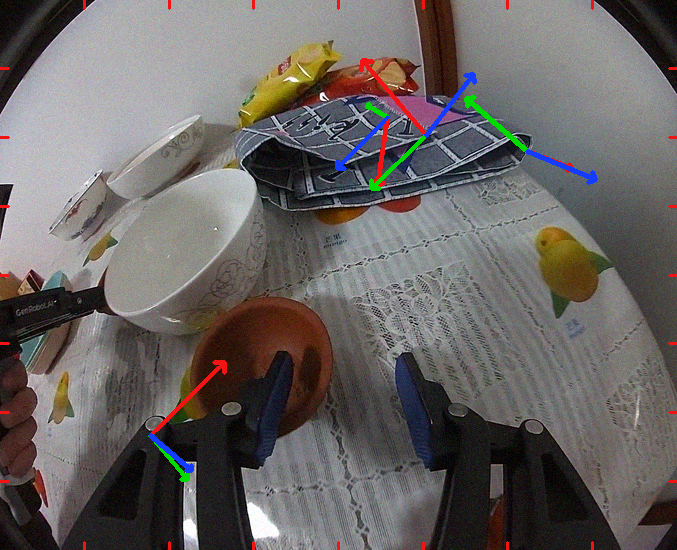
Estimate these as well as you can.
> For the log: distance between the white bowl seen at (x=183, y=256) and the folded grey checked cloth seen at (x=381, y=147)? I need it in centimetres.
18
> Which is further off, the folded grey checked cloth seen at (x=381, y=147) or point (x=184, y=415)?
folded grey checked cloth seen at (x=381, y=147)
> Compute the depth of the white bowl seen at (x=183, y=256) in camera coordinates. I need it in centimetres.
19
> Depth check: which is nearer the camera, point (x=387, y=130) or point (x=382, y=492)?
point (x=382, y=492)
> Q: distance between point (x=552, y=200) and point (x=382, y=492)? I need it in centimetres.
25
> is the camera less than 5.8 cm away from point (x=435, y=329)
nope
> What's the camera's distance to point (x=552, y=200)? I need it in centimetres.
17
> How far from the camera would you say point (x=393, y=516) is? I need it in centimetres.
8
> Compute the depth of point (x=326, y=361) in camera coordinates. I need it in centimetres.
10
